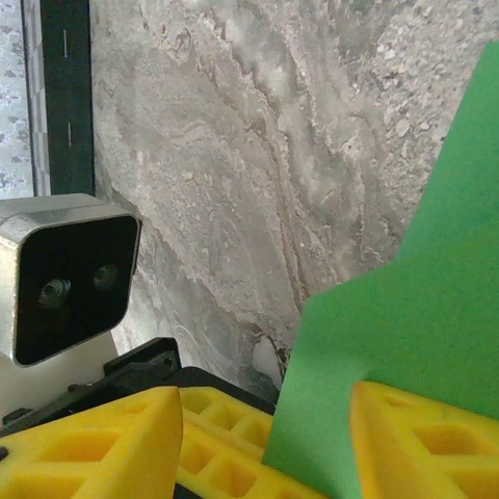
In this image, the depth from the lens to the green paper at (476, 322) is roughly seven centimetres.
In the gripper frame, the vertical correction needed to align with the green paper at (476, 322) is three centimetres up.
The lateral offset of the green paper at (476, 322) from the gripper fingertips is four centimetres to the right.
